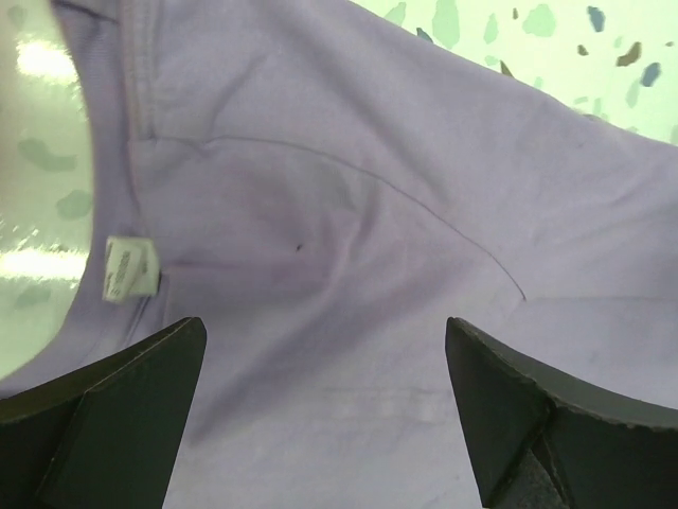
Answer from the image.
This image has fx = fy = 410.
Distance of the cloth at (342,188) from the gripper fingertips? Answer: 0.081 meters
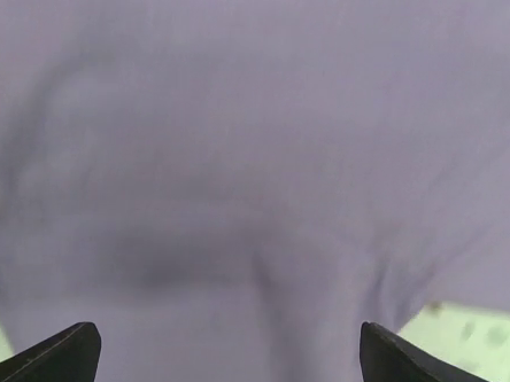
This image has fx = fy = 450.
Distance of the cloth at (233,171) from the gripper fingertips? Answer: 0.076 meters
